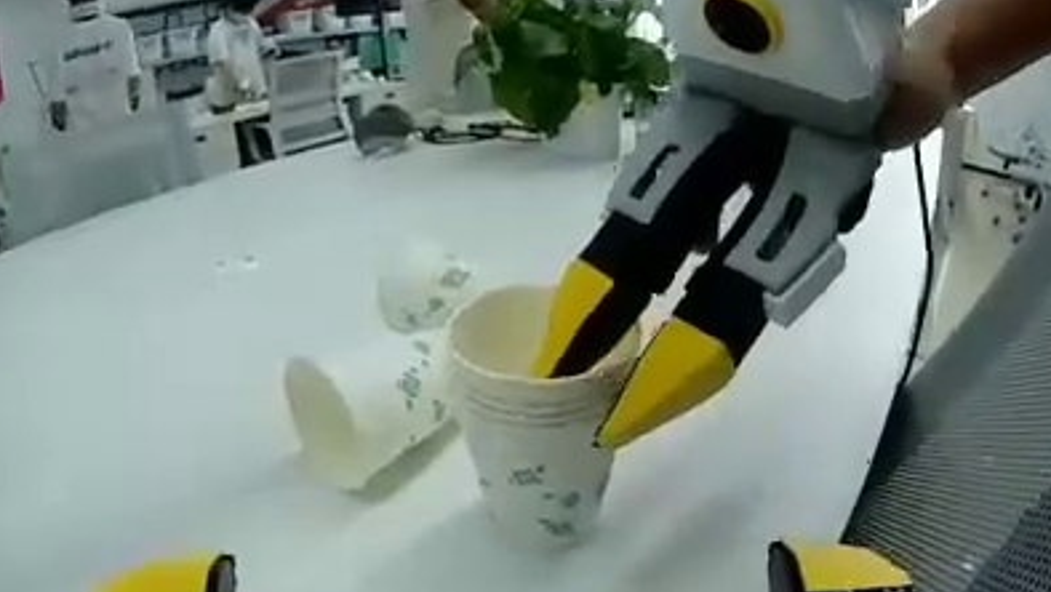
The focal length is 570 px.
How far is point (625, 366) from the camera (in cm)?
18.8
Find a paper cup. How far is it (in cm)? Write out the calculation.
Location: (369, 401)
Endpoints: (357, 351), (385, 465)
Span in pixels = √((385 - 357)² + (465 - 351)²) = 117 px
Actual span ≈ 5.8 cm
Distance = focal length × actual span / span in pixels = 570 × 5.8 / 117 = 28.3 cm
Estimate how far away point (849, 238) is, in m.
0.554
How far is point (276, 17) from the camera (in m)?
4.688
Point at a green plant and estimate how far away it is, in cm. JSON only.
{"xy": [548, 52], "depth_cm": 77.2}
